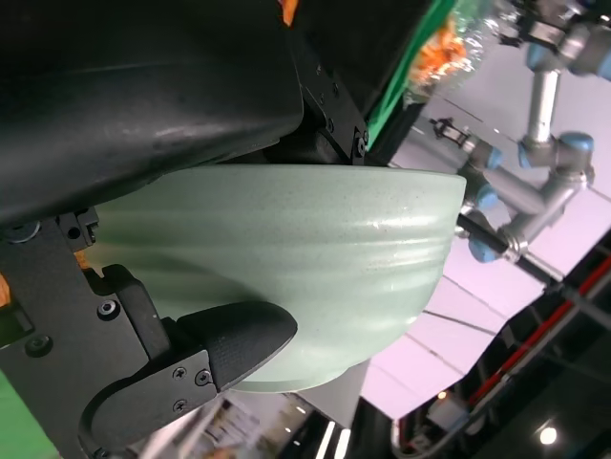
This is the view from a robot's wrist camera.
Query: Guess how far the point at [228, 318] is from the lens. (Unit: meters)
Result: 0.086 m.
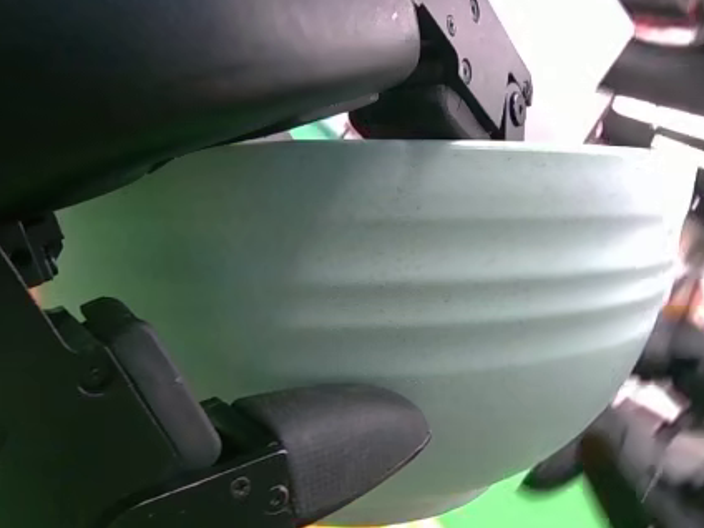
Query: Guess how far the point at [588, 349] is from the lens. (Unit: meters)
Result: 0.116 m.
